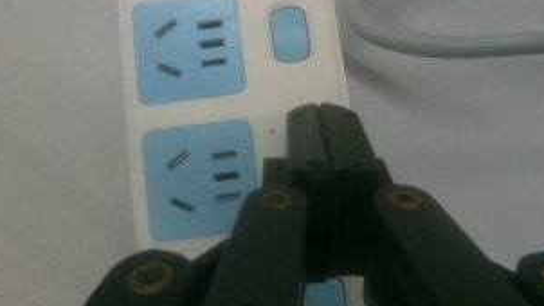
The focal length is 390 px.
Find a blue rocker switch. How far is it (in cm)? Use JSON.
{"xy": [290, 31], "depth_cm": 12.5}
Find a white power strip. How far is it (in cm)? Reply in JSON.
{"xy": [200, 29], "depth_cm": 12.5}
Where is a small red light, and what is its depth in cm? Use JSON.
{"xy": [272, 132], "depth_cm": 12.2}
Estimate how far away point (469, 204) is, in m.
0.145
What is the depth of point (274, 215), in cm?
6.8
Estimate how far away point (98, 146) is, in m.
0.151
